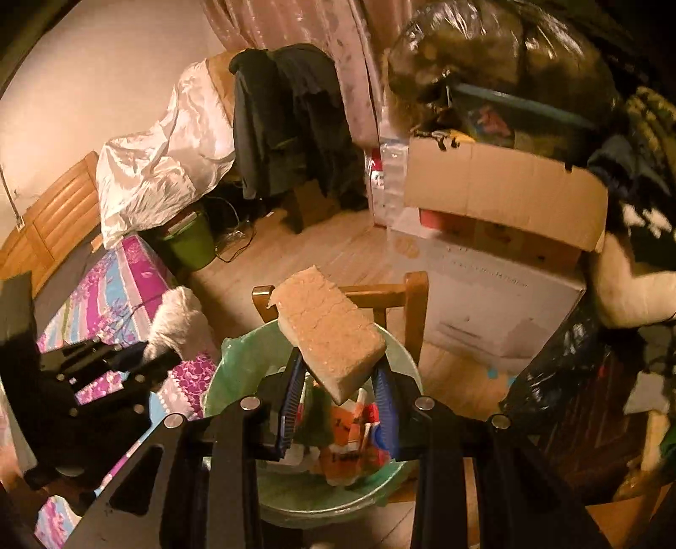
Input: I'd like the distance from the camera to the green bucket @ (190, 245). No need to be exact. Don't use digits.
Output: one thousand two hundred eighty-six millimetres
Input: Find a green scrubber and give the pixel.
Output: can't see any green scrubber
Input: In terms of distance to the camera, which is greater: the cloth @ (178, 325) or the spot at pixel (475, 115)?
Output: the spot at pixel (475, 115)
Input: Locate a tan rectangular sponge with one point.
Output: (332, 330)
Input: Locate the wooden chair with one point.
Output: (406, 296)
